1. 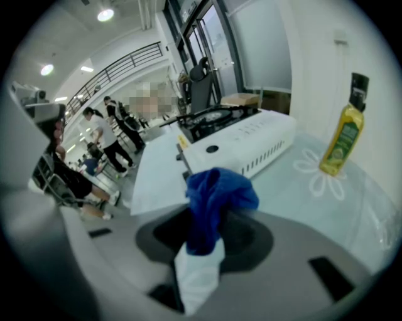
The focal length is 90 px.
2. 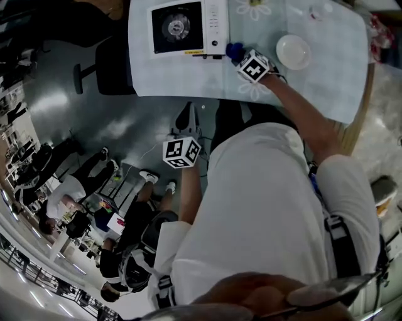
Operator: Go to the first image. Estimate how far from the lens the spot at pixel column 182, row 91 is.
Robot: 94.9 inches
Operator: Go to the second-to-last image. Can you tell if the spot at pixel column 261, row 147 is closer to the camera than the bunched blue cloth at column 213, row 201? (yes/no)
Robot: no
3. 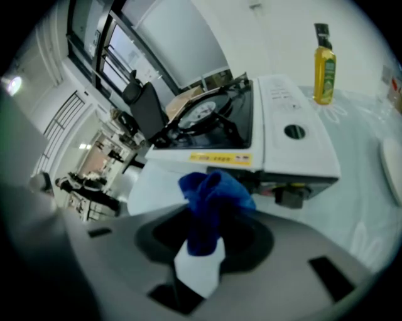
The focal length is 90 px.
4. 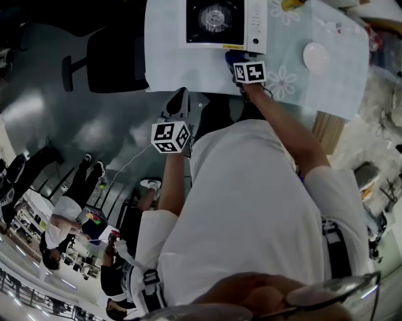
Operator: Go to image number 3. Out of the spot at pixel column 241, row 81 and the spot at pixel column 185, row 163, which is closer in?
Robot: the spot at pixel column 185, row 163
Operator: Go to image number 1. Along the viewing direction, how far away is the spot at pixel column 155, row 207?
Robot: 7.5 inches
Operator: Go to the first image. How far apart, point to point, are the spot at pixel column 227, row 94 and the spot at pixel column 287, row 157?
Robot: 82.3 inches
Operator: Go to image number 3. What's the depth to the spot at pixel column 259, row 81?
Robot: 6.2 inches
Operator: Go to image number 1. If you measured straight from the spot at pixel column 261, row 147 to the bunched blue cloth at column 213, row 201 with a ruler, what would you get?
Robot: 4.5 inches
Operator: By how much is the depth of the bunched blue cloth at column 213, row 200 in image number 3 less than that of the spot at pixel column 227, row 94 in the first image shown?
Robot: 65.9 inches
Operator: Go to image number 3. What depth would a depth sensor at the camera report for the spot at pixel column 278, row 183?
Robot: 2.8 inches
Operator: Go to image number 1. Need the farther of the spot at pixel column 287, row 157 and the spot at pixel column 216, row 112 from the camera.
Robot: the spot at pixel column 216, row 112
